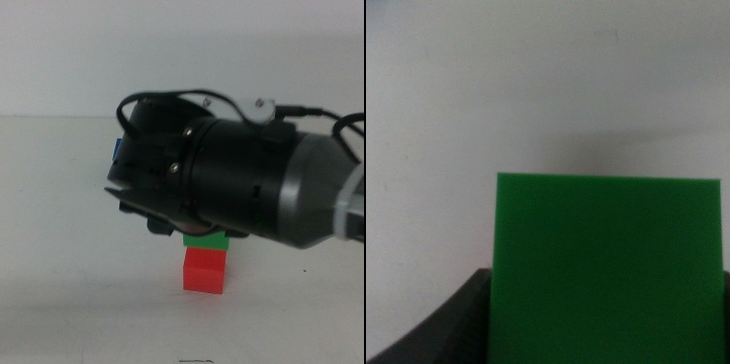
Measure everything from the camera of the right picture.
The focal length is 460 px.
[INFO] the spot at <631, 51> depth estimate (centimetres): 28.2
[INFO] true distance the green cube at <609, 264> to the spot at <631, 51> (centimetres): 20.9
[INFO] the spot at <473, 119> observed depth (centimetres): 26.7
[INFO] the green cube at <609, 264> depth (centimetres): 10.1
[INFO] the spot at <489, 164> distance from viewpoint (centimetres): 26.1
